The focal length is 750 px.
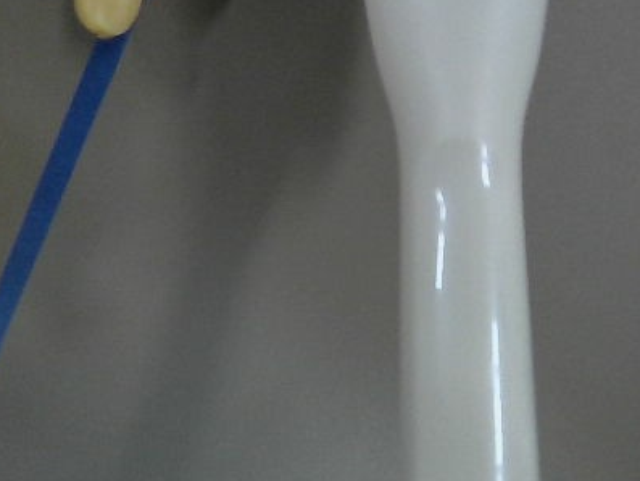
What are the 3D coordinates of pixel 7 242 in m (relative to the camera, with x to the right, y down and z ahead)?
(-0.120, 0.000, 0.302)

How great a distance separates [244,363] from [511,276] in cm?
19.6

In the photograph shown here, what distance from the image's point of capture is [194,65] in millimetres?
270

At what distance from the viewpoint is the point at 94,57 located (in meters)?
0.274

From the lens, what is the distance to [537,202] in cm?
27.2

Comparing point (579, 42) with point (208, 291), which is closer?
point (579, 42)

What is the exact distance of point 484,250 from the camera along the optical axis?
126 millimetres

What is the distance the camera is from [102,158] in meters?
0.286

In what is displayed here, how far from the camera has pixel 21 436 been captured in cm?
33.2

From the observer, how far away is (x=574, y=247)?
27.6cm

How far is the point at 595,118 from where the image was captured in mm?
259

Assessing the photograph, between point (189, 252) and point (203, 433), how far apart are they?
0.080 meters

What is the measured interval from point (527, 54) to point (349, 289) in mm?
172

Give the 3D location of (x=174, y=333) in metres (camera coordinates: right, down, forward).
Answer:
(-0.057, 0.036, 0.308)

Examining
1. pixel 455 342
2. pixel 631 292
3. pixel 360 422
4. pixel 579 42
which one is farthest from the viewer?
pixel 360 422

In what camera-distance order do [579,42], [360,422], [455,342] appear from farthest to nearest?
[360,422] → [579,42] → [455,342]

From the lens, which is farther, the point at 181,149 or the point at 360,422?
the point at 360,422

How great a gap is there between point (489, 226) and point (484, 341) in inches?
0.76

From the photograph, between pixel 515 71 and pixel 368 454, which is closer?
pixel 515 71

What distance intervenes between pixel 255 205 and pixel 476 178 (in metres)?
0.167

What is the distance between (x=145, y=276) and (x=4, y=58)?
95mm

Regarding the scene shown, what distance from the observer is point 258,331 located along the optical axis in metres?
0.303

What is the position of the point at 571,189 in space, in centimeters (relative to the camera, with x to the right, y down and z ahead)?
(9.3, -1.9, 26.9)
